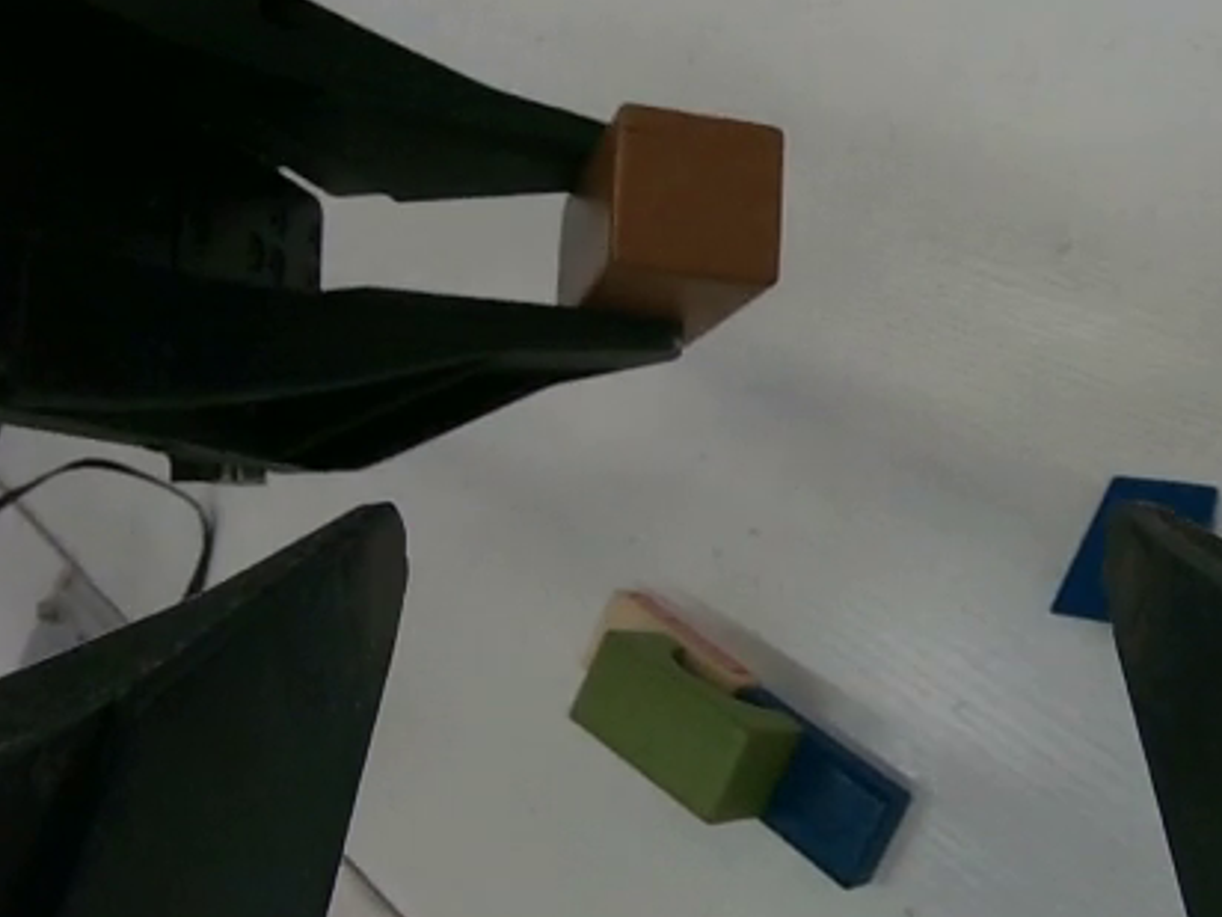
Question: In a depth map from this camera where larger values mean farther, would the olive green block at column 719, row 752 have a larger value than the brown block at column 671, row 218?
1) yes 2) no
Answer: 1

Question: A sideways reach starts at the pale tan block at column 633, row 609 and ends at the blue block at column 837, row 805. Which image direction is that, left or right?
1) right 2) left
Answer: 1

Question: Is the blue block at column 837, row 805's pixel column index in the image lower than the pale tan block at column 633, row 609's?
1) no 2) yes
Answer: 1

Question: If you crop this photo from the bottom edge upward, is the brown block at column 671, row 218 the last of the two to be cut away, compared with the pale tan block at column 633, row 609?
1) no 2) yes
Answer: 2

